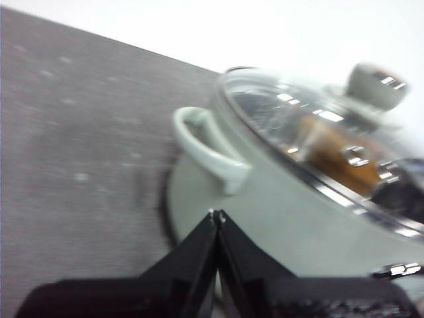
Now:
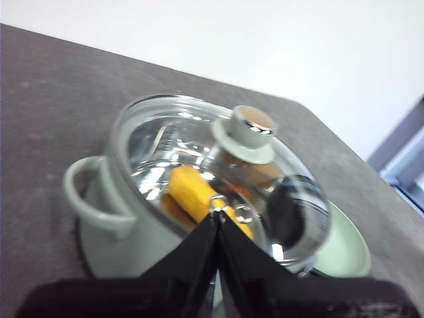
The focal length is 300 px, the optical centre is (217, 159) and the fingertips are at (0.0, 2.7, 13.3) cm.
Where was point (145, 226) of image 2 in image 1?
[263, 177]
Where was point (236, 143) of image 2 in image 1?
[361, 102]
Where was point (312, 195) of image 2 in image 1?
out of view
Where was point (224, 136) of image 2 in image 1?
[344, 96]
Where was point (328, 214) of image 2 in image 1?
out of view
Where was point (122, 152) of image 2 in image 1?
[232, 100]
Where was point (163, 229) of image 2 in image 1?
[287, 177]
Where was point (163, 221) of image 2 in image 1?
[288, 167]
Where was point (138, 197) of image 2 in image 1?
[257, 136]
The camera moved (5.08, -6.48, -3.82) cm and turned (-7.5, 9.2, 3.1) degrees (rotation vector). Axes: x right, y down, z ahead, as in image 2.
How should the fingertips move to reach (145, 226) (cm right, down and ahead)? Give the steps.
Same point in image 1: (263, 177)
Lens distortion: small
With the camera's turn undone = (263, 177) rotated by (7.5, -9.2, -3.1) degrees = (214, 136)
Shift in y = 136 - 226 = -90 px
Pixels from centre = 136 - 159 = -23 px
Depth = (focal length * move down - pixels from centre * move ahead) / shift = (300 * (-6.48) - (-23) * (-3.82)) / (-90) = (-1944 - 87.86) / (-90) = -2031.86 / (-90) = 22.6 cm
Right of the camera = (x - centre x) * depth / focal length = (145 - 217) * 22.6 / 300 = -5.4 cm
Down from the camera = (y - centre y) * depth / focal length = (226 - 159) * 22.6 / 300 = 5.0 cm
From the fingertips = (right, down, depth) - fingertips = (-5.4, 5.0, 22.6) - (0.0, 2.7, 13.3) = (-5.4, 2.3, 9.3) cm
Is that point where the fingertips would close? no
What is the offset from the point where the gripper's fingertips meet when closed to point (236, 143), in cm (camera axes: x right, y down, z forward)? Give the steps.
Same point in image 1: (361, 102)
Lens distortion: small
With the camera's turn undone = (361, 102) rotated by (7.5, -9.2, -3.1) degrees = (305, 58)
Shift in y = 58 - 143 = -85 px
Pixels from centre = 58 - 159 = -101 px
Depth = (focal length * move down - pixels from centre * move ahead) / shift = (300 * (-6.48) - (-101) * (-3.82)) / (-85) = (-1944 - 385.82) / (-85) = -2329.82 / (-85) = 27.4 cm
Right of the camera = (x - centre x) * depth / focal length = (236 - 217) * 27.4 / 300 = 1.7 cm
Down from the camera = (y - centre y) * depth / focal length = (143 - 159) * 27.4 / 300 = -1.5 cm
From the fingertips = (right, down, depth) - fingertips = (1.7, -1.5, 27.4) - (0.0, 2.7, 13.3) = (1.7, -4.2, 14.1) cm
Is that point where the fingertips would close? no
